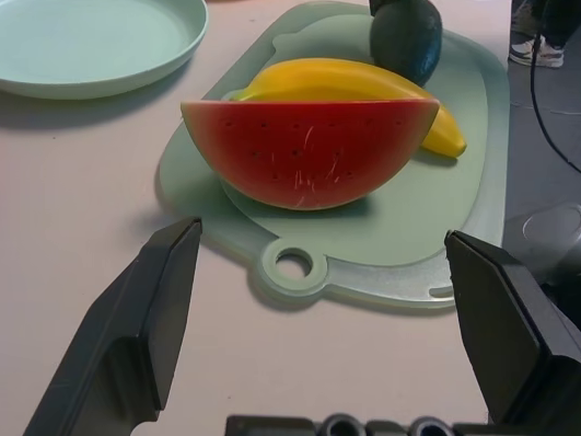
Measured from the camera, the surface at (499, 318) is 9 cm away.
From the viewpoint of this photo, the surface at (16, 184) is 25 cm away.
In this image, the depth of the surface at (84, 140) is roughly 28 cm.
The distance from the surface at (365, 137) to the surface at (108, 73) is 21 cm.
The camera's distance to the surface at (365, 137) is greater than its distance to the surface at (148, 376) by 14 cm.
